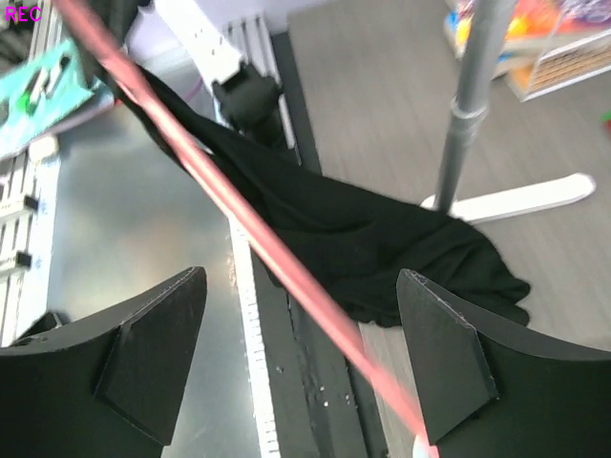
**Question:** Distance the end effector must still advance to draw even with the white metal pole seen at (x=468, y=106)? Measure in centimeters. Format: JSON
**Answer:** {"answer_cm": 16.2}

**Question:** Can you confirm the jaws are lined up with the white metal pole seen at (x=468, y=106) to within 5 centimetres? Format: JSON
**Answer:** {"answer": false}

